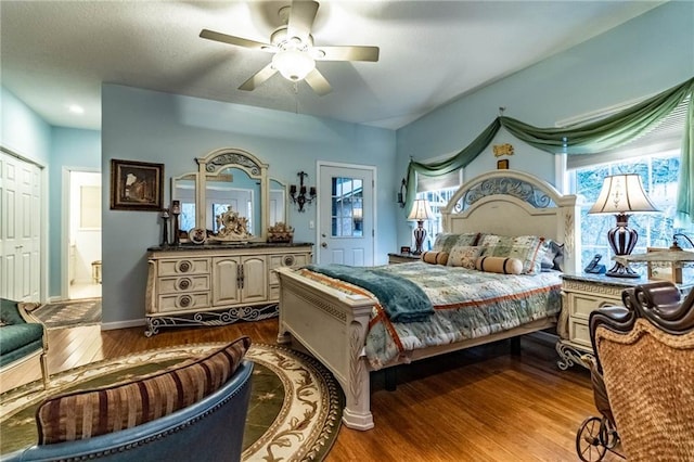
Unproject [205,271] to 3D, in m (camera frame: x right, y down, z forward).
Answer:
(-1.65, 0.48, 3.81)

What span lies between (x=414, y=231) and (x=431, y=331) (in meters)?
2.82

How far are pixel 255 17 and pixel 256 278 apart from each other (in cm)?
277

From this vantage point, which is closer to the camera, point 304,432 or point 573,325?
point 304,432

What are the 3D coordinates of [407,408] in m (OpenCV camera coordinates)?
(0.39, 1.15, 2.11)

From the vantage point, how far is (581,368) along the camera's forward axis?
2637 mm

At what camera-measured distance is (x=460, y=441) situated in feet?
5.79

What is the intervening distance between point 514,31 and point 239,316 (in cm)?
409

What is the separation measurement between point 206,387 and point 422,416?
164 cm

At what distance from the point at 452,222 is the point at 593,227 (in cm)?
152

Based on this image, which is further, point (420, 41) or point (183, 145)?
point (183, 145)

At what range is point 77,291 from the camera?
6070 mm

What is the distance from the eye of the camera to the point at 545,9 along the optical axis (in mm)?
2521

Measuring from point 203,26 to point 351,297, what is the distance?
2.54m

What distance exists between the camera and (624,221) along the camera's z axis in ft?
8.12

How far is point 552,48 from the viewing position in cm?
312

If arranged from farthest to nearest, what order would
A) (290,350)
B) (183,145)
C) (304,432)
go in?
1. (183,145)
2. (290,350)
3. (304,432)

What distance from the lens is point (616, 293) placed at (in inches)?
88.6

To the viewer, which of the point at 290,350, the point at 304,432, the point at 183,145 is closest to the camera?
the point at 304,432

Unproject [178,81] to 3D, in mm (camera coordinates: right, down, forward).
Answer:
(-1936, -1712, 3742)

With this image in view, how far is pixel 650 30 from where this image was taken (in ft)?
8.54

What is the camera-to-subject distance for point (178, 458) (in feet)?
2.34

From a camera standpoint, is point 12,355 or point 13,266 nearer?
point 12,355
